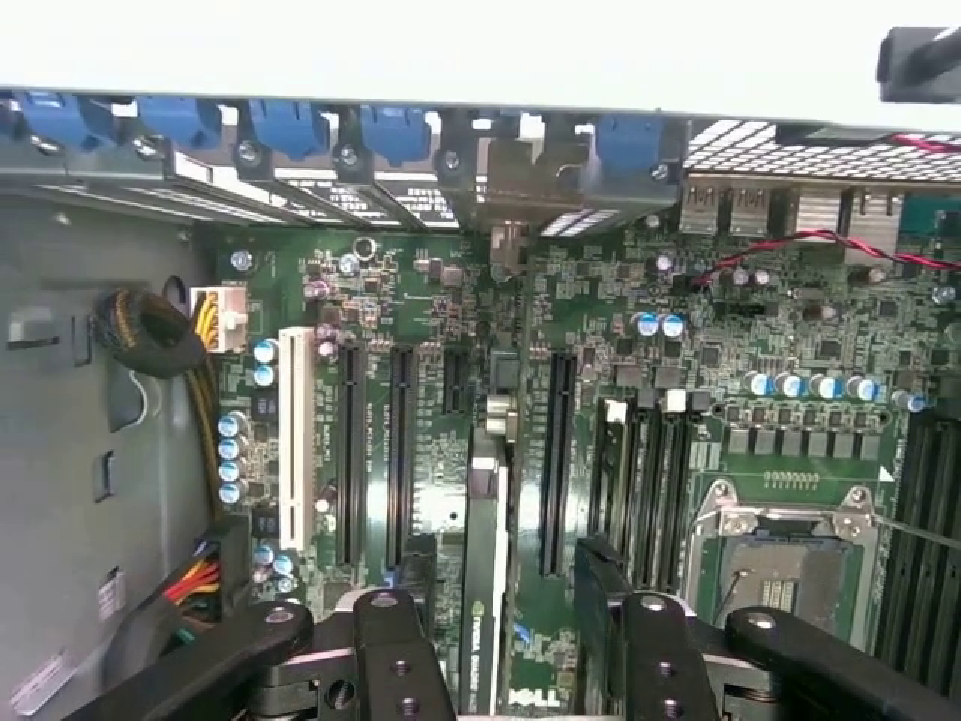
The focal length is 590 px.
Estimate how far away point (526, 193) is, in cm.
11.6
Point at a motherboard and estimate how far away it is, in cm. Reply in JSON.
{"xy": [695, 413], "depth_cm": 21.8}
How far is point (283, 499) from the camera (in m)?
0.228
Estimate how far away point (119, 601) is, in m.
0.189
